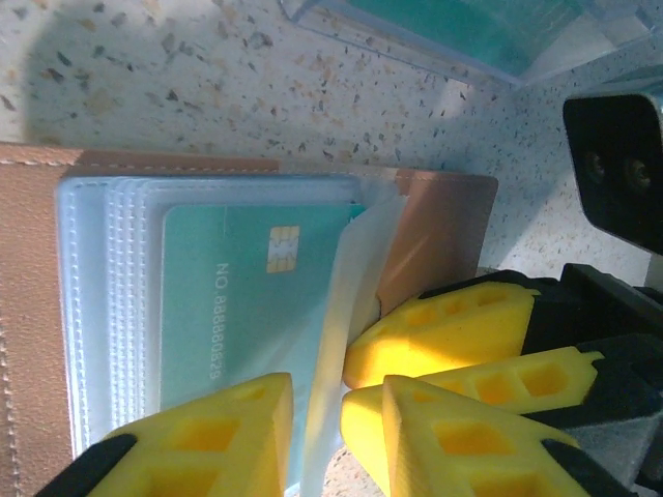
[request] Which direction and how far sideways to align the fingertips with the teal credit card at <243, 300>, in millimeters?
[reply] Left: 22 mm
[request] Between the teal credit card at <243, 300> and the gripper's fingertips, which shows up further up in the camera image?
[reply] The teal credit card at <243, 300>
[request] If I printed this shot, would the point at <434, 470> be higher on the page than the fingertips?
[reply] No
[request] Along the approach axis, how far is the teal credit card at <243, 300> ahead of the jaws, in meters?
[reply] Around 0.011 m
